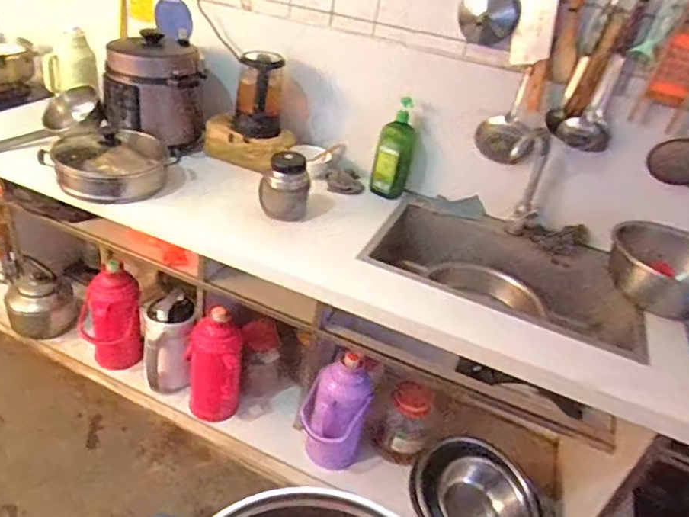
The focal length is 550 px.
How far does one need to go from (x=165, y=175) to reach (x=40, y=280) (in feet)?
2.115

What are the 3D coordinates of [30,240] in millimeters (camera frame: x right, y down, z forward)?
(-1002, -57, 1672)

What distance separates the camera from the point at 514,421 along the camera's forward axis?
1.434 metres

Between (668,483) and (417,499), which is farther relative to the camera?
(668,483)

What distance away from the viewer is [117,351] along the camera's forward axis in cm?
164.1

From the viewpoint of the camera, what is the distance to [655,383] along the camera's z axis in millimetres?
1107

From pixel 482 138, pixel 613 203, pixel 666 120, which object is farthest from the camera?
pixel 613 203

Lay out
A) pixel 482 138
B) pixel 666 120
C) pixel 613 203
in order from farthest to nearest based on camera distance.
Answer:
pixel 613 203 → pixel 482 138 → pixel 666 120

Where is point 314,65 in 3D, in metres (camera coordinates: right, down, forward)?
(-0.082, -0.517, 1.460)

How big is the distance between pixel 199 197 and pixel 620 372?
0.984 metres

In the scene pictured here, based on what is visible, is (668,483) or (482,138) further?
(668,483)

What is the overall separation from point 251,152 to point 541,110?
2.347 ft

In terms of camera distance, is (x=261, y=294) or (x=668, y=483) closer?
(x=261, y=294)

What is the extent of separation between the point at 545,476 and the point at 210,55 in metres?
1.453

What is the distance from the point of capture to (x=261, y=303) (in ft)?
4.882

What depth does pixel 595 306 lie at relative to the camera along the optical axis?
1.406 meters

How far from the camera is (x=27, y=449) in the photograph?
1.466 metres

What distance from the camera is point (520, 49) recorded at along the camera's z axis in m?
1.240

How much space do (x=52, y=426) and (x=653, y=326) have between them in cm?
156.7

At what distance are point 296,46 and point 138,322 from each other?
3.102 feet

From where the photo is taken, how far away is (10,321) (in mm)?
1697

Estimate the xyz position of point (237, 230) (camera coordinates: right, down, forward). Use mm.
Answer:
(-264, -68, 1324)

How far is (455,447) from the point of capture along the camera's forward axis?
1505 mm
